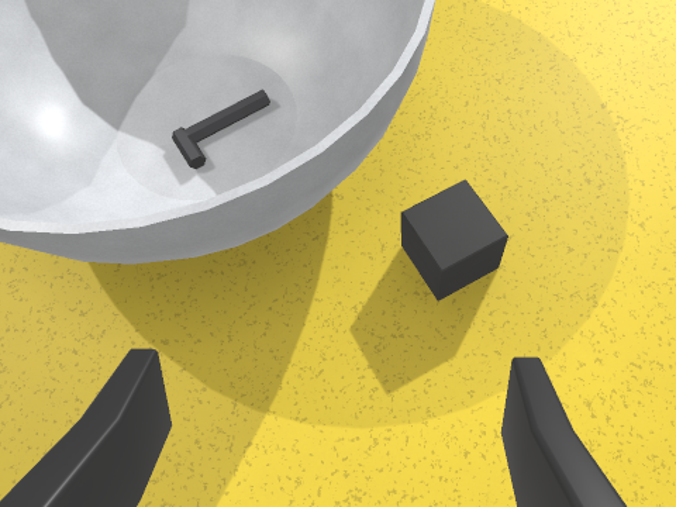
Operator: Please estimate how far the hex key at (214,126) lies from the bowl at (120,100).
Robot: I get 0.051 meters.
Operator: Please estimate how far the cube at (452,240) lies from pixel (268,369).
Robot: I get 0.083 meters.
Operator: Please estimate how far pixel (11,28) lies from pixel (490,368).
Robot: I get 0.242 meters.
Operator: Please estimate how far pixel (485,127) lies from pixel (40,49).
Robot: I get 0.197 meters.
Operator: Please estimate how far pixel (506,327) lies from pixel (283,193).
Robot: I get 0.106 meters.
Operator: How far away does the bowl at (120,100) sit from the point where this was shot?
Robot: It's 0.294 meters away.
